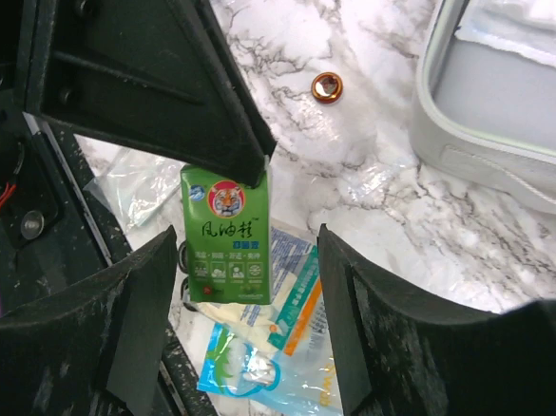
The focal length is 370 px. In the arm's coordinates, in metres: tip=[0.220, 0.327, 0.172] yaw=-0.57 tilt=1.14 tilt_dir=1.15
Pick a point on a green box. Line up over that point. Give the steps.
Green box: pixel (226, 214)
Spot straight below the gripper: (248, 239)
Error right in the picture: about -0.007 m
Error up in the picture: about 0.010 m
Picture right, in the arm's axes = (cos(yaw), sin(yaw)) = (cos(-0.57), sin(-0.57)) = (0.842, -0.540)
Picture up, in the arm's axes = (-sin(yaw), cos(yaw)) = (0.540, 0.842)
Move = error right * picture right + error up * picture up = -0.007 * (0.842, -0.540) + 0.010 * (0.540, 0.842) = (0.000, 0.012) m
New position = tip + move = (0.220, 0.327) + (0.000, 0.012) = (0.220, 0.339) m
Length of the move = sqrt(0.000^2 + 0.012^2) = 0.012 m
Already lined up (within 0.02 m)? 0.012 < 0.02, so yes
